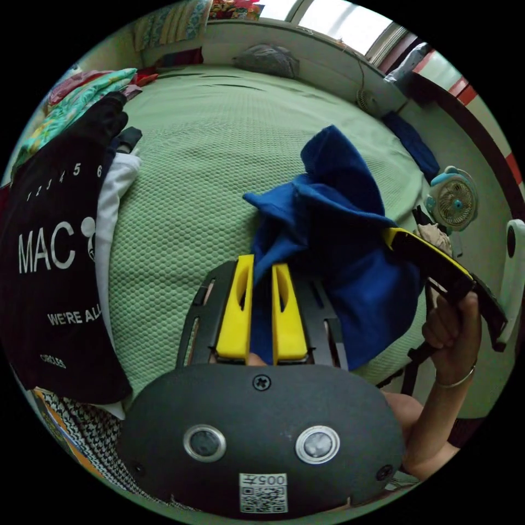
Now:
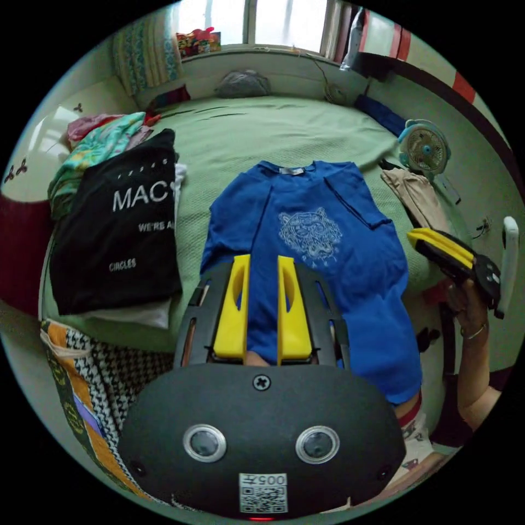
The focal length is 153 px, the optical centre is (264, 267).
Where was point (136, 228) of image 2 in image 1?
[48, 319]
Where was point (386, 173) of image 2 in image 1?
[421, 230]
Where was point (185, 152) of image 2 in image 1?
[158, 127]
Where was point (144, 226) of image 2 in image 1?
[54, 317]
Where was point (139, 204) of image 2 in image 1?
[42, 269]
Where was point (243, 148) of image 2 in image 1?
[248, 139]
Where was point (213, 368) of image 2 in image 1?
on the gripper
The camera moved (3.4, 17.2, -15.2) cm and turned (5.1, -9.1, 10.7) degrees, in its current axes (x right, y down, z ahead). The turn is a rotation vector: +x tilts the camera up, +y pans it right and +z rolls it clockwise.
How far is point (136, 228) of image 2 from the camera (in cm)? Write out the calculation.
Same point in image 1: (48, 319)
Lens distortion: too large to triangulate
Depth by eye ≈ 22.3 cm
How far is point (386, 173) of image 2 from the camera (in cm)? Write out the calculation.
Same point in image 1: (421, 230)
Lens distortion: too large to triangulate
Depth by eye ≈ 39.3 cm
